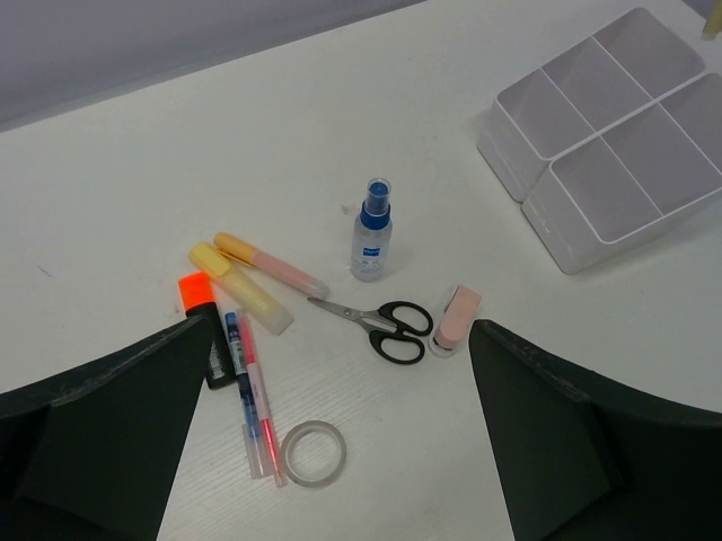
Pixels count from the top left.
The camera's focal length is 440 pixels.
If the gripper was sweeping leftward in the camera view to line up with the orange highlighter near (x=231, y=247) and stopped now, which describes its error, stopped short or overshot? Stopped short.
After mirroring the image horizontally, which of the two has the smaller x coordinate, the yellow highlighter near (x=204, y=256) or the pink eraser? The pink eraser.
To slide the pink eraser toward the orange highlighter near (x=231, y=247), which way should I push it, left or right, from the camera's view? Left.
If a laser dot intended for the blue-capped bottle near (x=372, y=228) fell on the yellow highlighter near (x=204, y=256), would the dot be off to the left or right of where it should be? Left.
